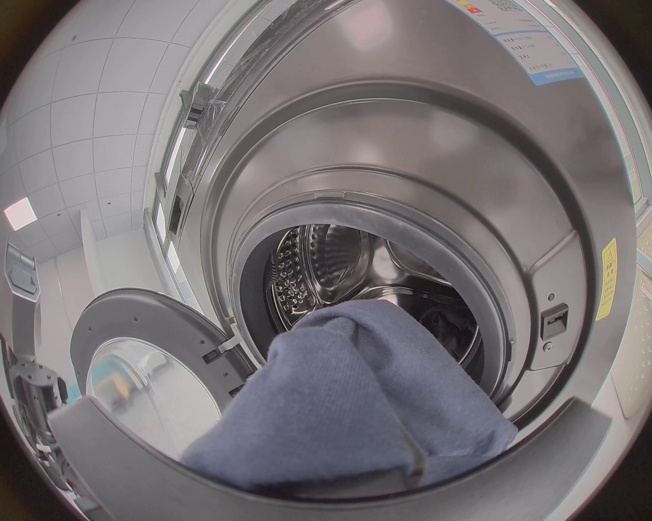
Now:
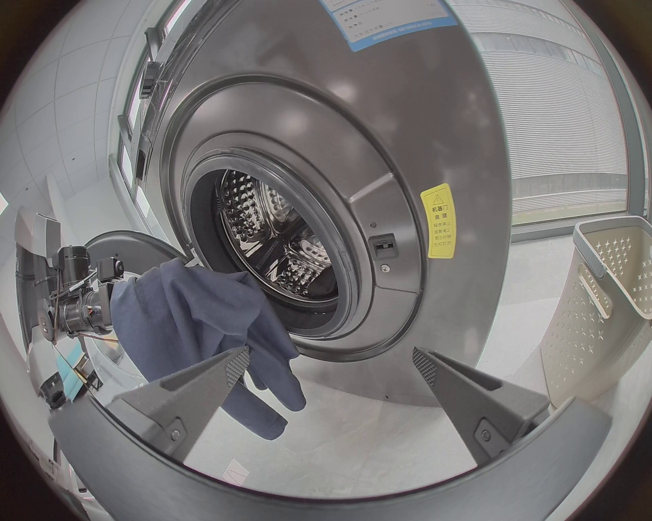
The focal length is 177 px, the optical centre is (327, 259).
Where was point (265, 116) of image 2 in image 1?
[407, 145]
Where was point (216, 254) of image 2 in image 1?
[264, 334]
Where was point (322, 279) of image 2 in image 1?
hidden
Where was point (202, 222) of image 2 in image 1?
[252, 294]
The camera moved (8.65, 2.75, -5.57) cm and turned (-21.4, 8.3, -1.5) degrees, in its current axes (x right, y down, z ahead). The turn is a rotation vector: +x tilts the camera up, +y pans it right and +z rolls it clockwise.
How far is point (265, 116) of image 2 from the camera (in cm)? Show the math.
In image 1: (407, 145)
Lens distortion: too large to triangulate
Depth by eye ≈ 11.5 cm
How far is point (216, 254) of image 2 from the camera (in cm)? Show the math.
In image 1: (264, 334)
Lens distortion: too large to triangulate
Depth by eye ≈ 32.6 cm
